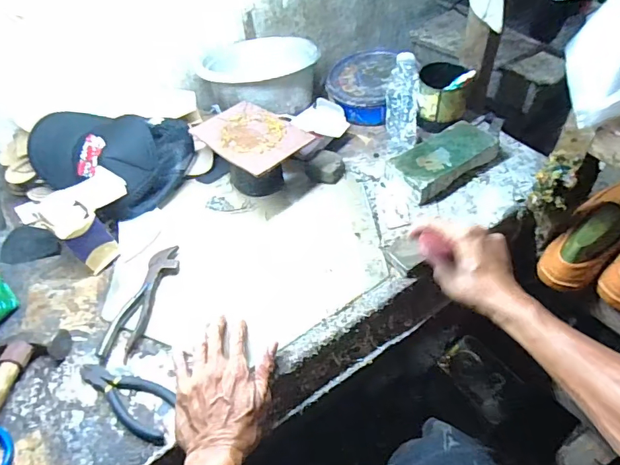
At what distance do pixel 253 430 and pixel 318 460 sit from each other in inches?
18.24

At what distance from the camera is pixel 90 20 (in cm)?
84.2

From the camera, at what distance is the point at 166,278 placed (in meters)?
0.67

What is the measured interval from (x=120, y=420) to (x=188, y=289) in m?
0.19

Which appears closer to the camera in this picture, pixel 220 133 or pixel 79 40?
pixel 220 133

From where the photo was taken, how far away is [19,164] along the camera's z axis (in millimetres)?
762

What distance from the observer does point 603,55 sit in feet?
1.71

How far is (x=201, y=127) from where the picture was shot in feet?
2.48

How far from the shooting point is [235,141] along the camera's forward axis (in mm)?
722

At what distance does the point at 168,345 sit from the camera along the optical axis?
1.932 feet

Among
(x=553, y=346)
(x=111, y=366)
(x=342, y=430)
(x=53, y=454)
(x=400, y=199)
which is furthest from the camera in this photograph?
(x=342, y=430)

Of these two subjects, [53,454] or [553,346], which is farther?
[53,454]

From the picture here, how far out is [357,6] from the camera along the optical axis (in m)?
1.09

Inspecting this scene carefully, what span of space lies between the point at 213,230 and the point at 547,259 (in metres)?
0.53

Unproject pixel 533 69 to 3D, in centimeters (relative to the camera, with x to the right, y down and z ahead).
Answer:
(47.4, -34.5, 94.8)

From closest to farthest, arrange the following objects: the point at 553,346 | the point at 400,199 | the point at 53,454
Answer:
the point at 553,346 < the point at 53,454 < the point at 400,199

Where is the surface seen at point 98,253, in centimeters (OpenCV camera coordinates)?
(-32.4, 3.3, 68.5)

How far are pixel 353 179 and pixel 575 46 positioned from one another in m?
0.37

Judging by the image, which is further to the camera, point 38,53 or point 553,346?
point 38,53

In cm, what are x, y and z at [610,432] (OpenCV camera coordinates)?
(23.6, 15.8, 35.2)

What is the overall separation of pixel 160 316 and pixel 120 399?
12.2 cm

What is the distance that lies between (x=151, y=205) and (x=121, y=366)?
28.8 centimetres

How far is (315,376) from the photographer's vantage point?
23.11 inches
